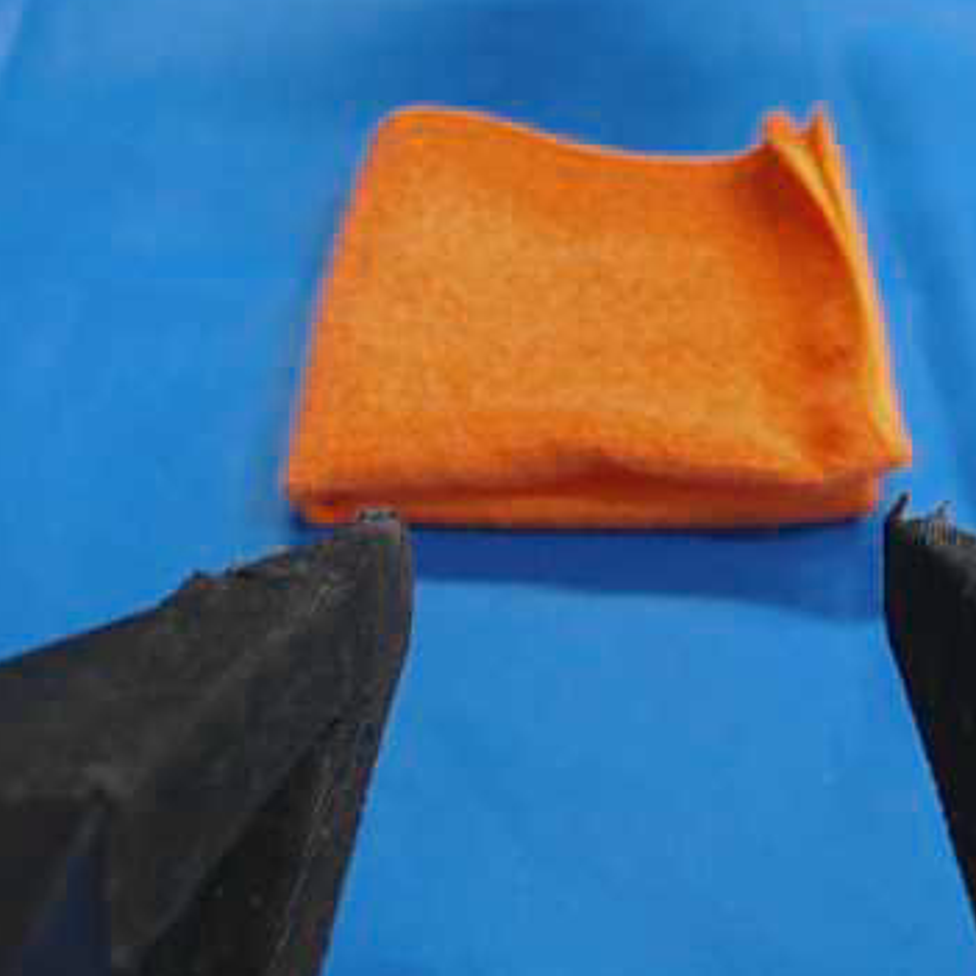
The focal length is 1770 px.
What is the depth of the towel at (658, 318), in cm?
45.4
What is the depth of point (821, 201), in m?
0.478
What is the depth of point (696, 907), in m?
0.351
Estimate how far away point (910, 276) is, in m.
0.496
